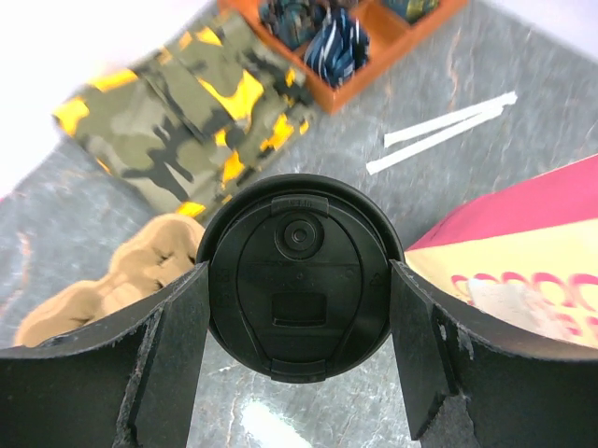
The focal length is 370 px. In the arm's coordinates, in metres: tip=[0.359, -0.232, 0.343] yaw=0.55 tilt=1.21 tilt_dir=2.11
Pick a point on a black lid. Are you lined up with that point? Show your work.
Black lid: at (300, 247)
Spot straight below the gripper: (300, 271)
Error right in the picture: about 0.000 m
Error up in the picture: about 0.006 m
Picture right, in the arm's axes = (cos(yaw), sin(yaw)) = (cos(0.55), sin(0.55)) = (0.853, 0.523)
Picture up, in the arm's axes = (-sin(yaw), cos(yaw)) = (-0.523, 0.853)
Move = error right * picture right + error up * picture up = 0.000 * (0.853, 0.523) + 0.006 * (-0.523, 0.853) = (-0.003, 0.005) m
Target = tip + move = (0.359, -0.232) + (-0.003, 0.005) = (0.356, -0.227) m
Length of the move = sqrt((-0.003)^2 + 0.005^2) = 0.006 m
Lined up (within 0.02 m)? 0.006 < 0.02, so yes
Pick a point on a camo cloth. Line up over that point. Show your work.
Camo cloth: at (185, 123)
Spot straight below the gripper: (300, 271)
Error right in the picture: about -0.154 m
Error up in the picture: about 0.261 m
Picture right, in the arm's axes = (cos(yaw), sin(yaw)) = (cos(0.55), sin(0.55)) = (0.853, 0.523)
Picture up, in the arm's axes = (-sin(yaw), cos(yaw)) = (-0.523, 0.853)
Move = error right * picture right + error up * picture up = -0.154 * (0.853, 0.523) + 0.261 * (-0.523, 0.853) = (-0.268, 0.142) m
Target = tip + move = (0.359, -0.232) + (-0.268, 0.142) = (0.091, -0.090) m
Length of the move = sqrt((-0.268)^2 + 0.142^2) = 0.303 m
Lined up to begin with (within 0.02 m)? 0.303 >= 0.02, so no
